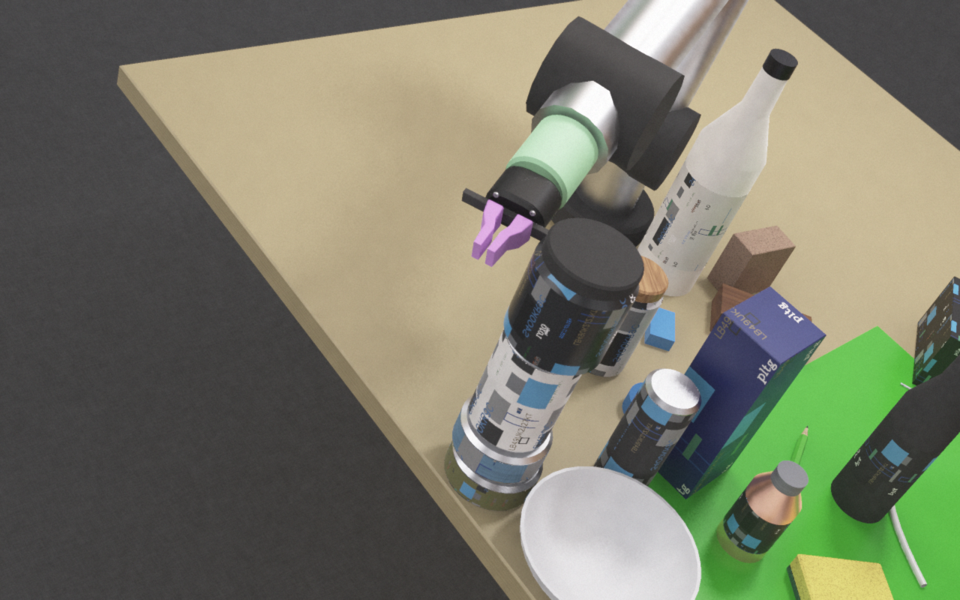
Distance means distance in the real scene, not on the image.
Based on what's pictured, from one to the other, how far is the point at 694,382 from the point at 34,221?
1316 mm

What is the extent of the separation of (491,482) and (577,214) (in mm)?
420

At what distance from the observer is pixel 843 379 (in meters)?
1.364

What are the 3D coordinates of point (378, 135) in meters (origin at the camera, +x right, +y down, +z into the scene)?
(-0.119, -0.192, 1.420)

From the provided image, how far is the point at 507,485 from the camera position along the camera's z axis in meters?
1.057

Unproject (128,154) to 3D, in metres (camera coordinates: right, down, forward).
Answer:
(-0.635, -0.262, 2.198)

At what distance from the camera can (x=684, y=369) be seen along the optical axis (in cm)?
129.3

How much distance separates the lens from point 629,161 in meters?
1.069

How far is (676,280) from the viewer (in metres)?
1.358

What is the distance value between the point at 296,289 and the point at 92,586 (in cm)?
63.3

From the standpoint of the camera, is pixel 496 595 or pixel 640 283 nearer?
pixel 640 283

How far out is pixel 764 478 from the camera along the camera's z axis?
1.089 metres

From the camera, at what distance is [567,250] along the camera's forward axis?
0.912 meters

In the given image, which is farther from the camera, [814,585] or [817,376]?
[817,376]

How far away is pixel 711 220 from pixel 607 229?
383mm

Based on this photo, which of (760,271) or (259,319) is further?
(259,319)

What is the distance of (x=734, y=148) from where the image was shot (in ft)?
4.086

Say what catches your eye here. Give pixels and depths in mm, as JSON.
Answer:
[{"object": "bottle", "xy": [763, 512], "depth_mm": 1081}, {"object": "can", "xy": [651, 425], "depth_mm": 1061}]
